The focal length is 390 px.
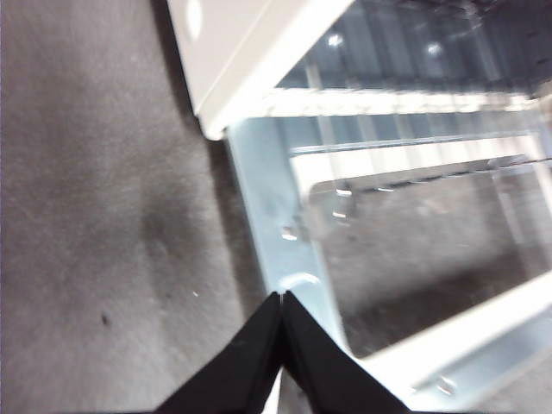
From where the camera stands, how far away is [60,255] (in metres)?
0.171

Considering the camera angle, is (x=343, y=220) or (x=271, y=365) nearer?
(x=271, y=365)

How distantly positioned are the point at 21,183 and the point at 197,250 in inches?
3.26

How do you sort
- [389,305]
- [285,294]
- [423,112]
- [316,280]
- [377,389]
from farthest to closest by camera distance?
[423,112] → [389,305] → [316,280] → [285,294] → [377,389]

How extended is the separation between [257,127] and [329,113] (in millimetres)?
47

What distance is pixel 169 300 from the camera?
18.7 centimetres

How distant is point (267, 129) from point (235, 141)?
0.065 feet

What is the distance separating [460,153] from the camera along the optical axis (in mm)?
326

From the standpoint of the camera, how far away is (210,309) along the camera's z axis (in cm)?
19.5

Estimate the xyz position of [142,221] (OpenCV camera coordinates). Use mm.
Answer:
(-68, 7, 191)

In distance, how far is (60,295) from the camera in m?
0.167

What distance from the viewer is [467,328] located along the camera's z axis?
236 millimetres

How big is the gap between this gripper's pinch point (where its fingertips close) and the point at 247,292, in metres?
0.088

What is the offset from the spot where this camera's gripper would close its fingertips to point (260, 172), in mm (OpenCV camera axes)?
(-12, -46, 62)

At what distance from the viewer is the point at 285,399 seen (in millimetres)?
202

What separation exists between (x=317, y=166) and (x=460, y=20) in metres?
0.240

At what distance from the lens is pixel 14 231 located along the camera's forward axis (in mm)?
165

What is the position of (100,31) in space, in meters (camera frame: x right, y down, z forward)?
(-0.096, -0.093, 0.207)

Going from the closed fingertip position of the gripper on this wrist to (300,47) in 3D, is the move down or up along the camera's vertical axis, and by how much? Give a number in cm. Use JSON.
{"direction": "up", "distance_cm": 8.4}

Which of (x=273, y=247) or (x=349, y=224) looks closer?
(x=273, y=247)

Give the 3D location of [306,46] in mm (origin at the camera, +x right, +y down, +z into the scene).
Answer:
(8, -54, 133)

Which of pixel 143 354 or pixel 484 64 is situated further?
pixel 484 64

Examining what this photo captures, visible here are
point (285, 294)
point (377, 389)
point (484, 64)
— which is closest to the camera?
point (377, 389)

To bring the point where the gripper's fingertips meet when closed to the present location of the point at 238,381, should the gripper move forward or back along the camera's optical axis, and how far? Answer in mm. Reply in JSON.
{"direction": "back", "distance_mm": 48}

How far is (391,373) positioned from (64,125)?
0.199 m

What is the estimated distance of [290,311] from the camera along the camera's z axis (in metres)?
0.104

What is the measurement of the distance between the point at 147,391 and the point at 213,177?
0.108 m
